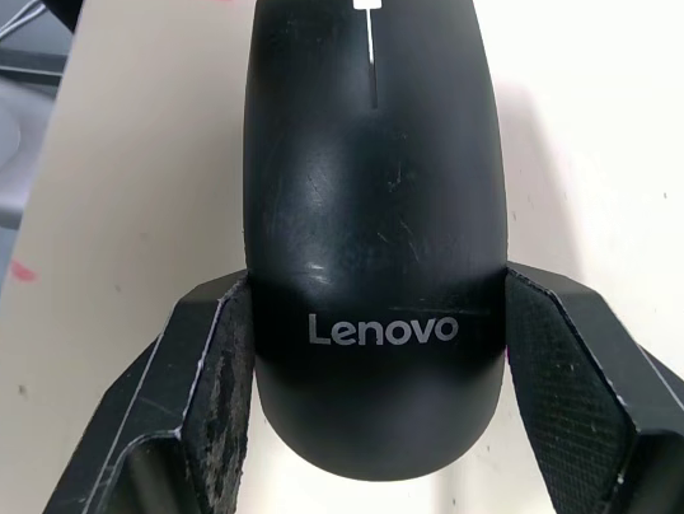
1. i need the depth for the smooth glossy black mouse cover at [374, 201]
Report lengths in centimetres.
Around 9 cm
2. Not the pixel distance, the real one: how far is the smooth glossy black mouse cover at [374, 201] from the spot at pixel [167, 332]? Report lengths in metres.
Around 0.04 m
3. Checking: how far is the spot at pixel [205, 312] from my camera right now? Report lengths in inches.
Around 3 in
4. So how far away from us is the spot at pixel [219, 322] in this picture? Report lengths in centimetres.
Around 7 cm
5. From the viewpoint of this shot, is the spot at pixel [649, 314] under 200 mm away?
Yep
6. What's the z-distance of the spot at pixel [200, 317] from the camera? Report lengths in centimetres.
Around 7 cm
